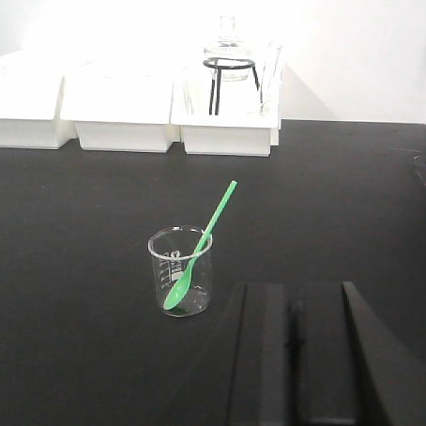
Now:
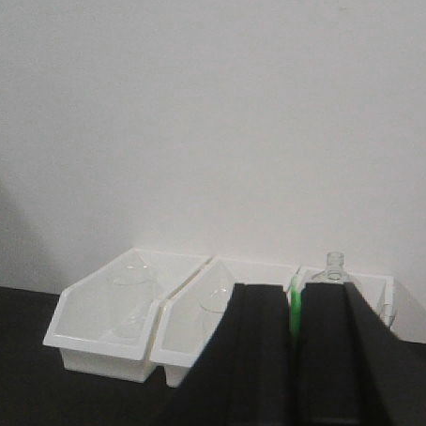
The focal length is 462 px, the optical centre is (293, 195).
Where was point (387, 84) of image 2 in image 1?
out of view
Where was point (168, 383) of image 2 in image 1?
[83, 147]
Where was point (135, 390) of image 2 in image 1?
[50, 156]
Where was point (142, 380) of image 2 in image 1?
[56, 146]
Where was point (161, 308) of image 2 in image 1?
[65, 76]
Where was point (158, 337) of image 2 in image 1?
[65, 99]
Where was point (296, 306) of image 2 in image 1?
on the gripper
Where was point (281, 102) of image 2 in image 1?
out of view
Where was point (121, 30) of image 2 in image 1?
out of view
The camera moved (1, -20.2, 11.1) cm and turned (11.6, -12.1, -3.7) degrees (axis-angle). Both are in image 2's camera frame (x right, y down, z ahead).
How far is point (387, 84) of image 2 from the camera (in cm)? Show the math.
Same point in image 1: out of view, so can't triangulate
Depth by eye ≈ 69.3 cm
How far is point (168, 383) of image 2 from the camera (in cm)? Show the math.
Same point in image 1: (83, 147)
Lens distortion: small
With the camera's turn undone = (83, 147) rotated by (-11.6, 12.1, 3.7) degrees = (193, 232)
Disparity in y = 232 - 383 = -151 px
Pixels from centre = 232 - 195 = 37 px
Depth = (focal length · move down - pixels from centre · move ahead) / disparity = (462 · (-20.2) - 37 · 11.1) / (-151) = (-9332.4 - 410.7) / (-151) = -9743.1 / (-151) = 64.5 cm
